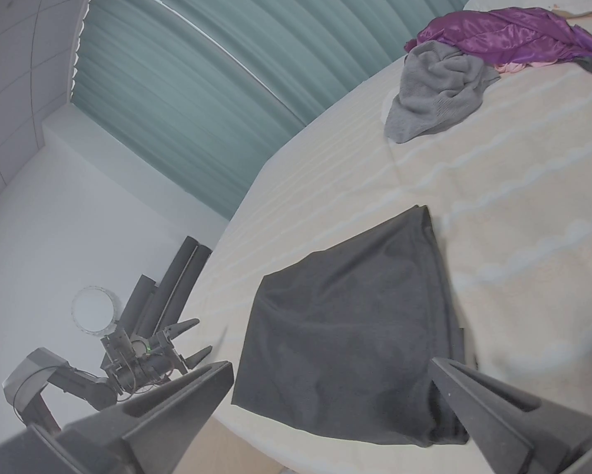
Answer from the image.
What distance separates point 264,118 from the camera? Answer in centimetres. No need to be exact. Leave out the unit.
164

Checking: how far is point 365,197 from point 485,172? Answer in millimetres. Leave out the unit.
174

